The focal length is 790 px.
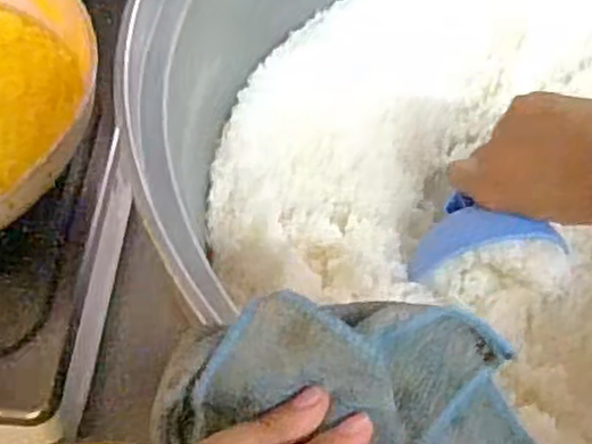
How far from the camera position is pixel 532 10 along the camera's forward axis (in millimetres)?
578

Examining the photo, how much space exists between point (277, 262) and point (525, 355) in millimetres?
170

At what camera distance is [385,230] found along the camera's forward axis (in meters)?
0.498

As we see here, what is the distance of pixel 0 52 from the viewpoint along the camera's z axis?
654 millimetres

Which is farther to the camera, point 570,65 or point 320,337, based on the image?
point 570,65

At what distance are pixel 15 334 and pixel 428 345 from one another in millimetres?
387

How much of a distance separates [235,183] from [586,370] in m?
0.237

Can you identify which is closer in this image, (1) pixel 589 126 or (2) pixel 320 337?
(2) pixel 320 337

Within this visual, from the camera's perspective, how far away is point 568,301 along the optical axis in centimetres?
51.5

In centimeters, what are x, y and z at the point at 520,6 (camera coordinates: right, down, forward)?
(16.2, -15.5, 57.9)

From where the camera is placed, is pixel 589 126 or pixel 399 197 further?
pixel 399 197

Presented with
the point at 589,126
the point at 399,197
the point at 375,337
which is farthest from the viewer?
the point at 399,197

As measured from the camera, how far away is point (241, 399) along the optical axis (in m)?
0.265

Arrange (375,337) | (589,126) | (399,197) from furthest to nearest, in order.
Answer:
1. (399,197)
2. (589,126)
3. (375,337)

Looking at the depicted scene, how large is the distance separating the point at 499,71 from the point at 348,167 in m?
0.143

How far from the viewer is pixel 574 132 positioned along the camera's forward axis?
411 millimetres

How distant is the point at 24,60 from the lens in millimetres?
651

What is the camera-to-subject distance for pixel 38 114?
0.627 metres

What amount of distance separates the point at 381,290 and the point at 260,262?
0.231ft

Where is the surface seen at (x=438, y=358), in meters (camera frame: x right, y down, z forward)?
(0.052, 0.050, 0.287)

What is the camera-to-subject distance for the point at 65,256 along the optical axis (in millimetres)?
605

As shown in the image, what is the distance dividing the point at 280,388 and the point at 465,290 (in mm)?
239

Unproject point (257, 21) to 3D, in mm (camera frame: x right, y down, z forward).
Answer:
(-24, -126, 503)
